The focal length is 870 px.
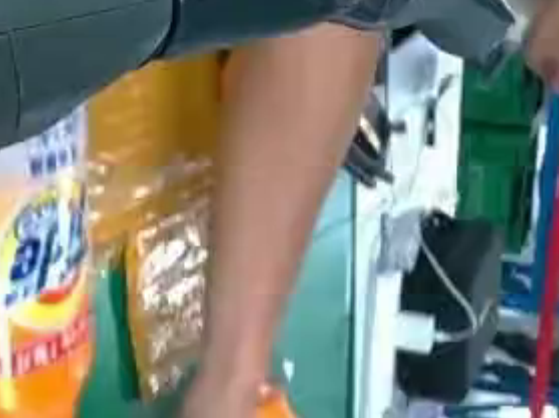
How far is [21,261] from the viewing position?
0.34 meters

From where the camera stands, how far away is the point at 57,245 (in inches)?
13.87

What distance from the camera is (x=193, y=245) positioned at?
610 mm

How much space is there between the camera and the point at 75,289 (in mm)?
368

